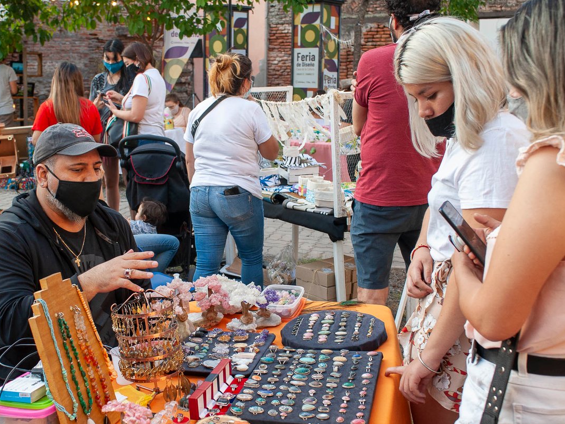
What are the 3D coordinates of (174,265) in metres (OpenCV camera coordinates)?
(-0.96, 0.48, 5.56)

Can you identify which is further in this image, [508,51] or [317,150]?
[317,150]

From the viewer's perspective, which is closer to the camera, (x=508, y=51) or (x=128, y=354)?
(x=508, y=51)

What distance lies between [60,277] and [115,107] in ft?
16.2

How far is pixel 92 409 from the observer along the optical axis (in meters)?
1.57

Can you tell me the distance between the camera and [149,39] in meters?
10.5

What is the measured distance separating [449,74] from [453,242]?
55 centimetres

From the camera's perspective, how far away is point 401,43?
80.7 inches

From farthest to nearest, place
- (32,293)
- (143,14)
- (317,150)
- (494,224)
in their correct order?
(143,14)
(317,150)
(32,293)
(494,224)

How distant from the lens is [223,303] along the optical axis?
2.30 m

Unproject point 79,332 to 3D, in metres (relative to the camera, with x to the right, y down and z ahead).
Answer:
(-0.54, 0.32, 1.61)

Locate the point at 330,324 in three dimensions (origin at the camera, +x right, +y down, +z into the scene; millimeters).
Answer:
(173, 408, 2283)

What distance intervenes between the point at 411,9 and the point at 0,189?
26.4 ft

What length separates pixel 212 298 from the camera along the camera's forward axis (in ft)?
7.43

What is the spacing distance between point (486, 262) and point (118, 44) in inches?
221

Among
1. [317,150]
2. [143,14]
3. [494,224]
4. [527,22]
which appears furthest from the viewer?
[143,14]

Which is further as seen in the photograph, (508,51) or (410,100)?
(410,100)

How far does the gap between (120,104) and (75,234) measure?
428cm

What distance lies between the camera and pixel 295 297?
2.57m

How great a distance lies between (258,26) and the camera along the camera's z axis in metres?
17.4

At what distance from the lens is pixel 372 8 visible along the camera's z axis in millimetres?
16695

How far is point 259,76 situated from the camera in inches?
657

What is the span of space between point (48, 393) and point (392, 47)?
2.48 m
